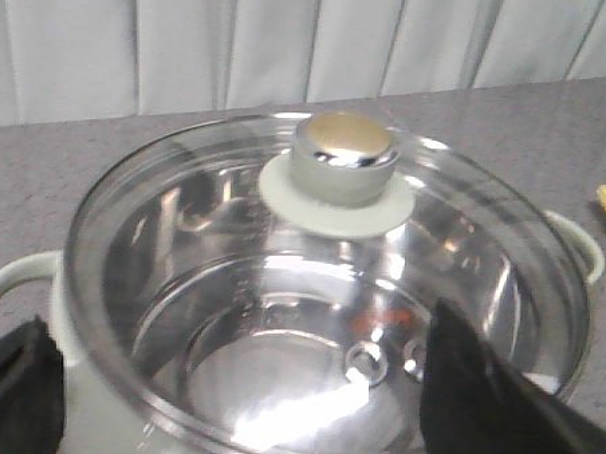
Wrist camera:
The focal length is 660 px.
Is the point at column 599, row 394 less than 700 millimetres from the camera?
yep
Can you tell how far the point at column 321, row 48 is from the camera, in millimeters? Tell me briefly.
The depth is 704 millimetres.
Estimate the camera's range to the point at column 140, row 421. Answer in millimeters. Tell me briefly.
231 millimetres from the camera.
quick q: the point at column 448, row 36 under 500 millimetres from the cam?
nope
